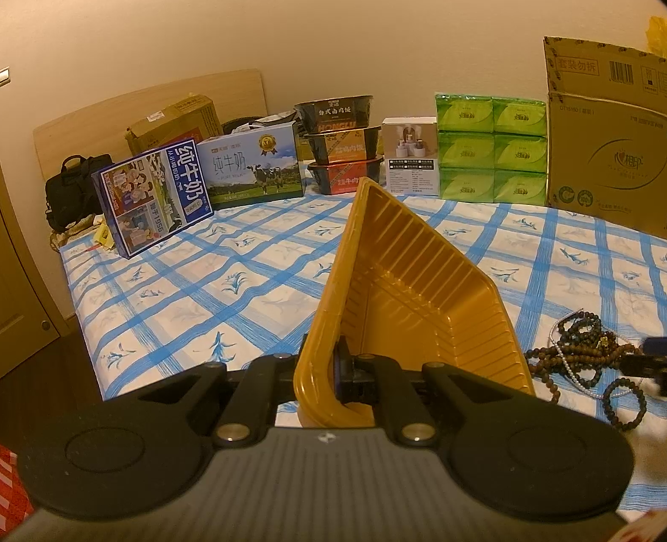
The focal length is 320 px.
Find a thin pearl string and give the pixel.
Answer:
(569, 371)

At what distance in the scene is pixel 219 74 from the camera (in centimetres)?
143.1

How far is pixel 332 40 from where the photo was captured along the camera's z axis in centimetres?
126.5

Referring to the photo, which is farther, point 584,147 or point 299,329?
point 584,147

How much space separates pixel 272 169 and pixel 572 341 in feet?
2.51

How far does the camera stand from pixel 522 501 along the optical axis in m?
0.04

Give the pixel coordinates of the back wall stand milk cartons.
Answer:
[250, 166]

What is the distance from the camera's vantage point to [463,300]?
1.160 feet

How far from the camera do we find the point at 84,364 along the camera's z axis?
1.03 m

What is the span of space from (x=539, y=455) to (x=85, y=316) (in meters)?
0.65

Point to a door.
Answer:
(12, 272)

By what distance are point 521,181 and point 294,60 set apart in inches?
56.22

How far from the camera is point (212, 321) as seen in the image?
1.320 ft

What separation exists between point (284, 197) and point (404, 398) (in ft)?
2.65

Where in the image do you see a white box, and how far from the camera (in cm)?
(413, 157), 69.6 cm

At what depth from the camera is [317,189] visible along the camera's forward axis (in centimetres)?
88.5

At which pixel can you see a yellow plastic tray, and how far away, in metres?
(415, 301), 0.338 metres

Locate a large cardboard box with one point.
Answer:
[610, 136]

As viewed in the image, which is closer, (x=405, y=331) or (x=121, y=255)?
(x=405, y=331)

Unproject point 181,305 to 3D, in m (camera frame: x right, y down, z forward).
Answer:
(-0.234, 0.053, 0.444)

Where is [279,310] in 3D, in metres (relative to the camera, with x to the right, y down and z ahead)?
(-0.071, 0.052, 0.409)

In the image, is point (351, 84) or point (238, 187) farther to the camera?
point (351, 84)

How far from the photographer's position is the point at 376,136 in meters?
0.75
